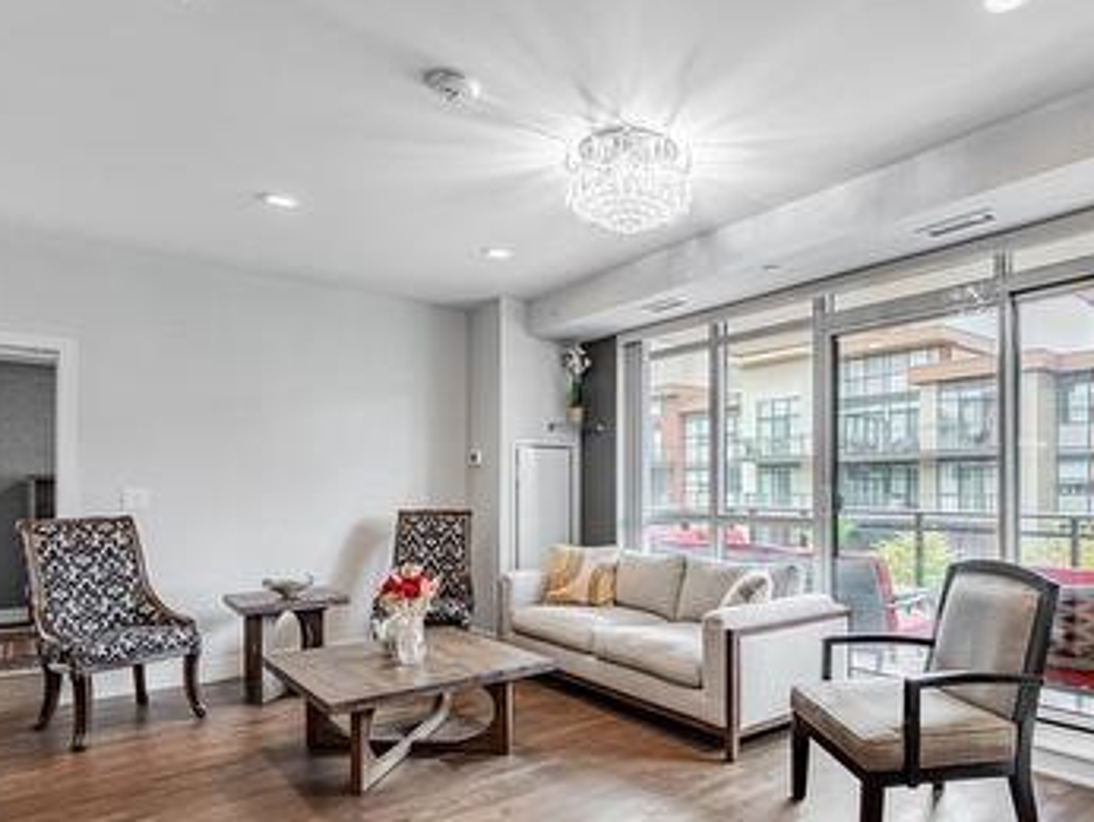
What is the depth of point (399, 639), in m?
3.41
